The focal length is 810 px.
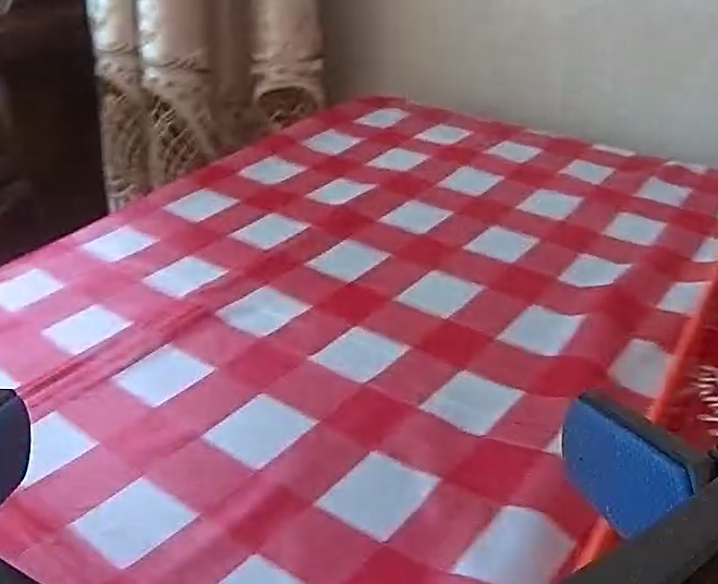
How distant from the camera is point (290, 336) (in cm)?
36.3

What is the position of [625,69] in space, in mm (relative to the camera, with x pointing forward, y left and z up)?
(567, -200, 160)

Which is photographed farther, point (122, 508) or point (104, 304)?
point (104, 304)

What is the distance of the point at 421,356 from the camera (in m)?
0.35

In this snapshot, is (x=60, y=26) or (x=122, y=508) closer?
(x=122, y=508)

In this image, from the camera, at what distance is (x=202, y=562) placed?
0.827 ft

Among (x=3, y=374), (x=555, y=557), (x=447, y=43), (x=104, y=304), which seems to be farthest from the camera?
(x=447, y=43)

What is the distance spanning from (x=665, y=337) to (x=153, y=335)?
234mm

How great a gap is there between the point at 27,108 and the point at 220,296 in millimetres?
449

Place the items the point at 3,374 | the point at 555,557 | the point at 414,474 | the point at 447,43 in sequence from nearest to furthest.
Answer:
the point at 555,557 → the point at 414,474 → the point at 3,374 → the point at 447,43

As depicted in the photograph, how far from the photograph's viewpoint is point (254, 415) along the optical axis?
31.6 centimetres

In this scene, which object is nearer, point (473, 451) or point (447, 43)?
point (473, 451)

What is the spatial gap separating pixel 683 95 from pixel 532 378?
1.055ft

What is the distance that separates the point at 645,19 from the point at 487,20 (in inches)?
5.14

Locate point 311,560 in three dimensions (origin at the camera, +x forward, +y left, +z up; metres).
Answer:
(0.255, 0.014, -0.087)

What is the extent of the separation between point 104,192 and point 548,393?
23.26 inches

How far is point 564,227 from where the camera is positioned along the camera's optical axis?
457mm

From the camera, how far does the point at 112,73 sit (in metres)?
0.66

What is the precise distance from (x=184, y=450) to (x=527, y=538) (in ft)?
0.42

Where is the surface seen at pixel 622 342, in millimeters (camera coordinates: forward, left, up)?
(355, -119, -24)

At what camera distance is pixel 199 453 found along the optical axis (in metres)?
0.30

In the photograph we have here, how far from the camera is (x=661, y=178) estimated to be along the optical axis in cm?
51.8

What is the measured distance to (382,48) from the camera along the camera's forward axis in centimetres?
68.0
